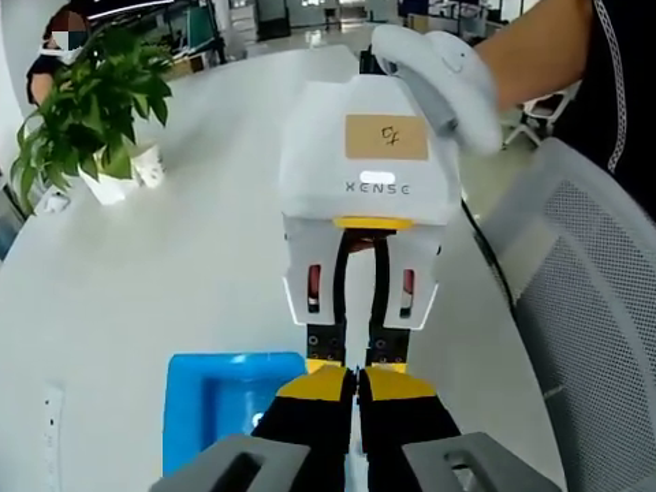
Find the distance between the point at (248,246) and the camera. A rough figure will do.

The point at (248,246) sits about 36 centimeters away.

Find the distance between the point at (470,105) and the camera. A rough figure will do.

The point at (470,105) sits about 8 centimeters away.

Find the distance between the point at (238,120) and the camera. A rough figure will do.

The point at (238,120) sits about 65 centimeters away.

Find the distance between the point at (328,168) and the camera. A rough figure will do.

The point at (328,168) sits about 9 centimeters away.

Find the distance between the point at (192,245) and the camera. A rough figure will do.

The point at (192,245) sits about 37 centimeters away.

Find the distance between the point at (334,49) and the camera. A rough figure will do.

The point at (334,49) sits about 121 centimeters away.

